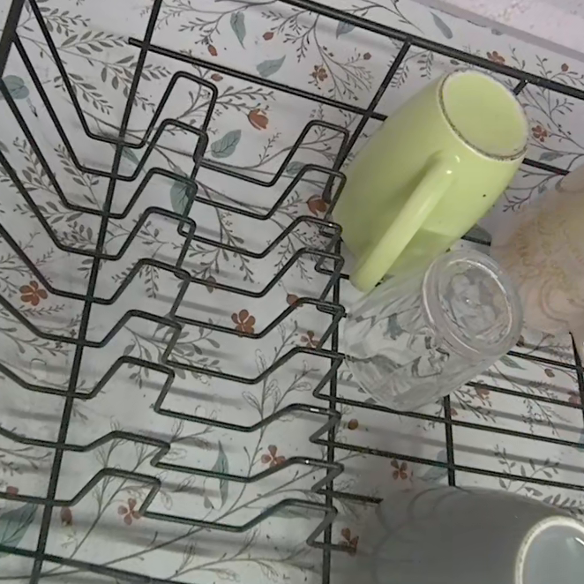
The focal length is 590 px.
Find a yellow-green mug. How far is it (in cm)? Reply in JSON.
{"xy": [437, 166], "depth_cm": 30.4}
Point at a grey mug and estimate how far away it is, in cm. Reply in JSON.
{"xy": [454, 548], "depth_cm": 26.0}
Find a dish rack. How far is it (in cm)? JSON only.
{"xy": [137, 460], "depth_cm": 32.1}
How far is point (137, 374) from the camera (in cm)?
33.8
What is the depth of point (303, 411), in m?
0.356
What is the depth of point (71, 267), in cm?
34.8
